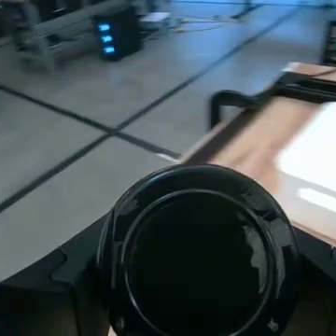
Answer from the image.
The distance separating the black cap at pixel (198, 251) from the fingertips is 4 centimetres.
